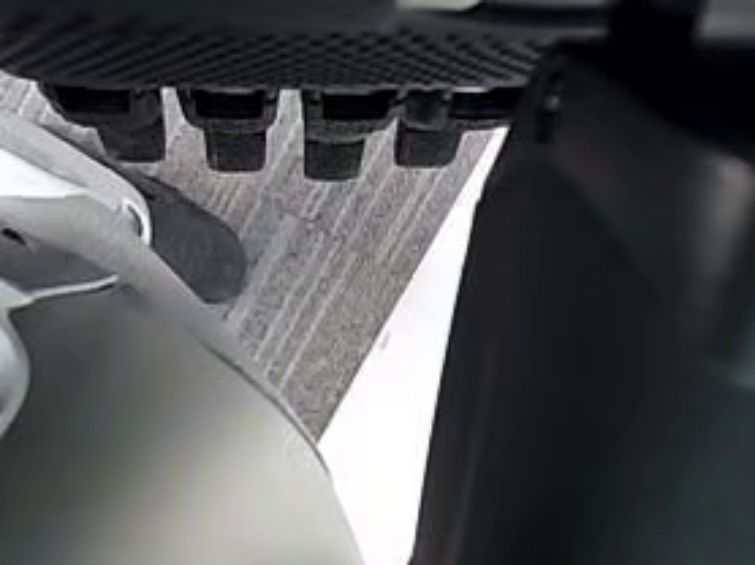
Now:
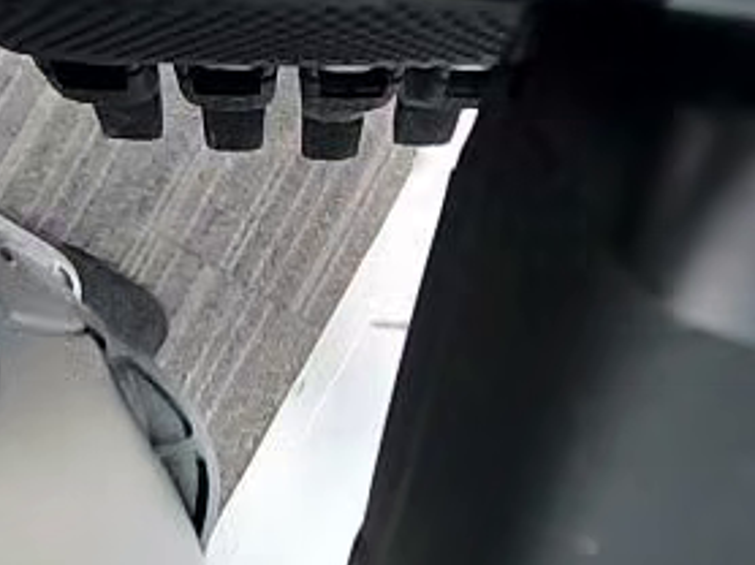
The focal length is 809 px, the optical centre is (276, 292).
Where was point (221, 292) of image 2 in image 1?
[303, 240]
